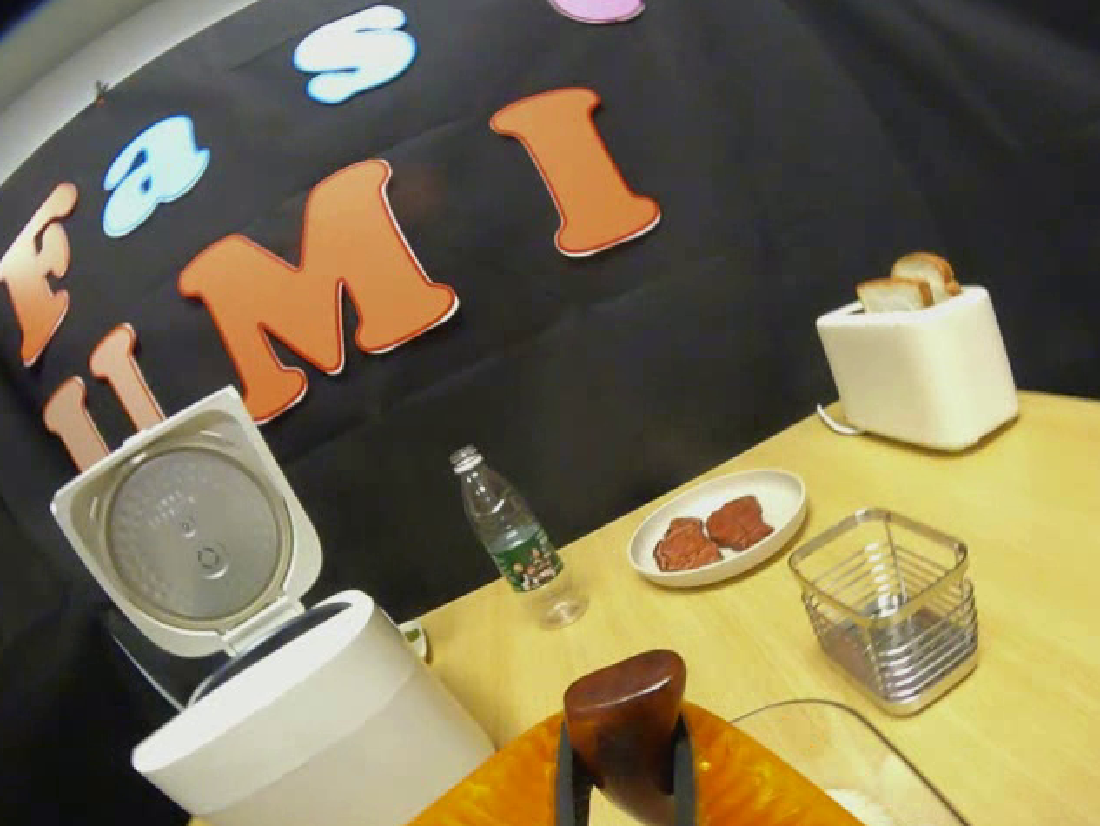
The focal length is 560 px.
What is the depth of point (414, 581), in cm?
76.6
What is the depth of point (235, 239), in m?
0.584
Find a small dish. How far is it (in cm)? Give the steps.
Pixel: (774, 487)
Edges: (630, 559), (807, 500)
Span in the image = sqrt((807 - 630)^2 + (559 - 500)^2) = 187 px
True span: about 19.6 cm
Distance from the camera = focal length * true span / span in the image = 560 * 19.6 / 187 = 58.7 cm
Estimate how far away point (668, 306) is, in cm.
72.9
